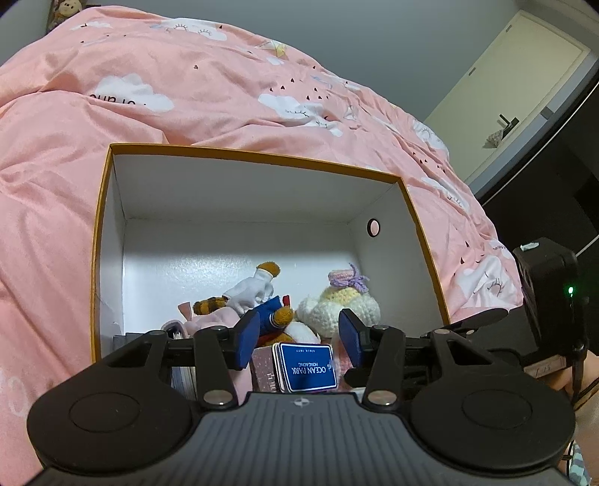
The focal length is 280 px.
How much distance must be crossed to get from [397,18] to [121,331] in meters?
2.411

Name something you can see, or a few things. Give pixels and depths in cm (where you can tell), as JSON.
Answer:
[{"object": "blue Ocean Park tin", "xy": [305, 366], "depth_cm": 19.5}, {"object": "pink cloud-print duvet", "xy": [187, 112], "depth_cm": 36.4}, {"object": "cream door", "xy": [524, 86]}, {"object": "purple bow", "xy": [355, 282], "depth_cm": 27.6}]

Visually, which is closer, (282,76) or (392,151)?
(282,76)

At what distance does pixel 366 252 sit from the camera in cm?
36.0

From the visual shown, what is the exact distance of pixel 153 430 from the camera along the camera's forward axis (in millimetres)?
44

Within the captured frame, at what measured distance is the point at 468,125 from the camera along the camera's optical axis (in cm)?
193.7

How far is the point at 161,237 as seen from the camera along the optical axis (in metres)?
0.274

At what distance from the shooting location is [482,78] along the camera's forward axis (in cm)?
175.8

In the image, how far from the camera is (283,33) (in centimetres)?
154.3

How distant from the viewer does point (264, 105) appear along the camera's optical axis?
49.8 cm

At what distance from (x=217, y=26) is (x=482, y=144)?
2.098m

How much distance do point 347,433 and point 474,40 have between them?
288.0cm

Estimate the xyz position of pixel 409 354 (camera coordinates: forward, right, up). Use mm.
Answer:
(91, 39, -38)

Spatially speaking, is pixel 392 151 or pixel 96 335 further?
pixel 392 151

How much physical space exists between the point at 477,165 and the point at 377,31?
52.51 inches

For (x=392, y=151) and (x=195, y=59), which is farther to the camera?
(x=392, y=151)

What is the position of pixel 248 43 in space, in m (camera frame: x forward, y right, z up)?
(0.822, -0.196, 0.771)

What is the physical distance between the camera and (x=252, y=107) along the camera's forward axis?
0.465 m
